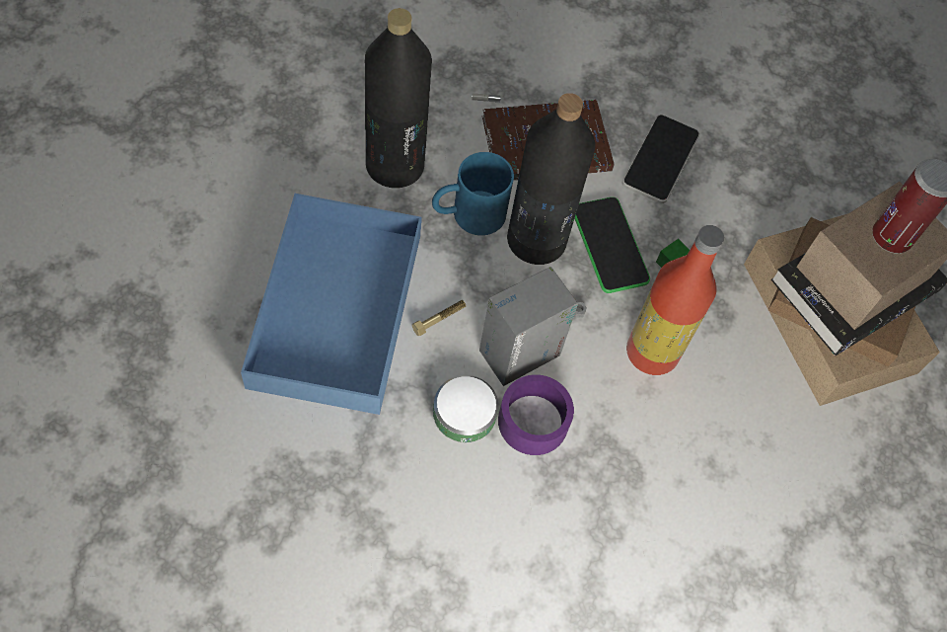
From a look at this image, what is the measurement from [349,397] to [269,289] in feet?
0.624

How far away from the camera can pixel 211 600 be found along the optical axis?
1.341m

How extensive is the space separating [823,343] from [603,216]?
362 mm

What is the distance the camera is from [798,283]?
4.803ft

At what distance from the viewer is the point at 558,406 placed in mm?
1484

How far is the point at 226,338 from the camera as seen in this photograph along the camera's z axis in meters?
1.505

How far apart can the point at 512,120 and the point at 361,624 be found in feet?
2.561

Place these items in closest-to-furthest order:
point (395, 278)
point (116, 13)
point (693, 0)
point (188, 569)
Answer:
point (188, 569)
point (395, 278)
point (116, 13)
point (693, 0)

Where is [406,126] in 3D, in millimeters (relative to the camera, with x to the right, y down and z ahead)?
(-91, -257, 1516)

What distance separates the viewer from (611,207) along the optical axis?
164.6cm

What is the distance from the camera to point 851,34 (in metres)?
1.859

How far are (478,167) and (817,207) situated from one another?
1.720ft

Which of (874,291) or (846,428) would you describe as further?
(846,428)

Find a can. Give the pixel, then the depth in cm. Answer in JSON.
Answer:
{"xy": [912, 207], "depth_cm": 130.7}

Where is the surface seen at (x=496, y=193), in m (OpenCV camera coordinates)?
(0.034, -0.181, 1.635)

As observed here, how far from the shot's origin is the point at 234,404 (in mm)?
1462

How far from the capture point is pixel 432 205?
1.578 meters

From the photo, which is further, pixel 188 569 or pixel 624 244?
pixel 624 244
